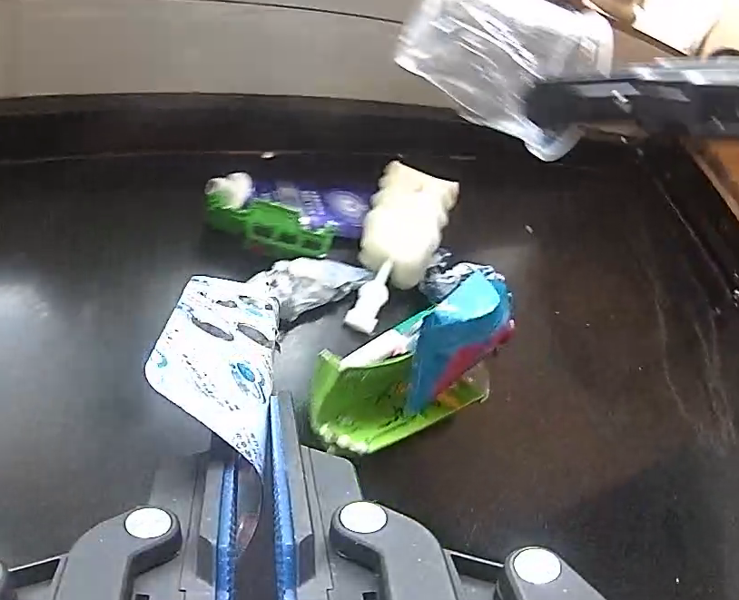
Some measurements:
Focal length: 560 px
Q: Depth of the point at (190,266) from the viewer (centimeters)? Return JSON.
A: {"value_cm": 31.9}
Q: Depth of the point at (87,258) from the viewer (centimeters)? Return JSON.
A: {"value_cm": 29.2}
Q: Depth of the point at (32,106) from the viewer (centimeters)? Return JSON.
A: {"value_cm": 29.2}
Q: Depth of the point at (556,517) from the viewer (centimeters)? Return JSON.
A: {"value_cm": 32.4}
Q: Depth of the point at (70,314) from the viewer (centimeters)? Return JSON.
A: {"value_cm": 26.9}
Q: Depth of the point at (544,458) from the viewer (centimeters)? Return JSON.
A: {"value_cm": 34.6}
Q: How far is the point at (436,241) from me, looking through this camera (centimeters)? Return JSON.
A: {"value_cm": 36.4}
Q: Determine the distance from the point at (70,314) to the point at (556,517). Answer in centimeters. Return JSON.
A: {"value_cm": 31.6}
